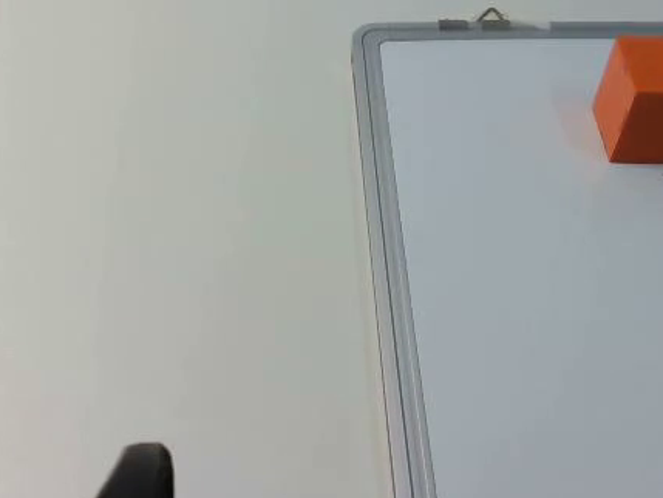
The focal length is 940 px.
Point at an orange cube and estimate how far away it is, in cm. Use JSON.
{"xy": [651, 104], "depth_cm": 49.8}
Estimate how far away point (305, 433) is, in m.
0.429
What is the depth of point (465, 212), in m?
0.513
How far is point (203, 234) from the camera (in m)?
0.512
